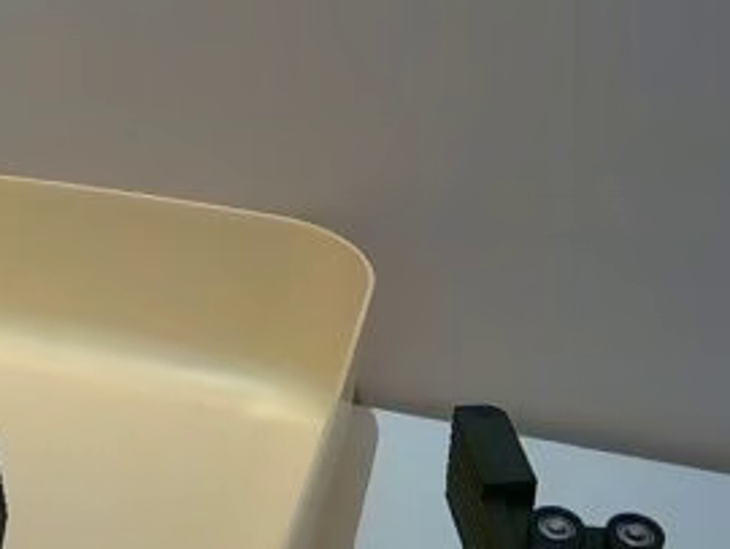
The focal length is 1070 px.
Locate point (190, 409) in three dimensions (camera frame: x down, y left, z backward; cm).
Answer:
(5.7, 7.5, -44.9)

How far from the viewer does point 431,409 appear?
47.4cm

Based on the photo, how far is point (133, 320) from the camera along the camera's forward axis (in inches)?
18.12

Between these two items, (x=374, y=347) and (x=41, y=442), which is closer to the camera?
(x=41, y=442)

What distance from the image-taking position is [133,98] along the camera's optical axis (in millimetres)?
433

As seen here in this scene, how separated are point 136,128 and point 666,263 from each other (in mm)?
220

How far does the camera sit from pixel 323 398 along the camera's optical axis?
0.446 m

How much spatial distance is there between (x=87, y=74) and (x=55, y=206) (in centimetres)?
5.9

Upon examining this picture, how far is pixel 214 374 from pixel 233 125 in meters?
0.109

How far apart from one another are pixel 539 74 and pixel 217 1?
4.97 inches

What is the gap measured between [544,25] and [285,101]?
0.338 ft

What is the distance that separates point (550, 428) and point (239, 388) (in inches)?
5.25

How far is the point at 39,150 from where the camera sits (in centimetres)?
44.9

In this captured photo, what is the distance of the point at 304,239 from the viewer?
1.418 ft

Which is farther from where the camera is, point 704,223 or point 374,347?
point 374,347

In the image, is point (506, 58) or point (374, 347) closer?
point (506, 58)

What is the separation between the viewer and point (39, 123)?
443 millimetres

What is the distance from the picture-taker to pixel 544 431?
0.472m

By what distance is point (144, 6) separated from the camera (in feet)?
1.361

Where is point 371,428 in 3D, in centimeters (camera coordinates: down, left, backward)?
(6.4, -0.2, -45.5)

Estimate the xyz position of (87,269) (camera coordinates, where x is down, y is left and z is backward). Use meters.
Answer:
(-0.002, 0.121, -0.453)
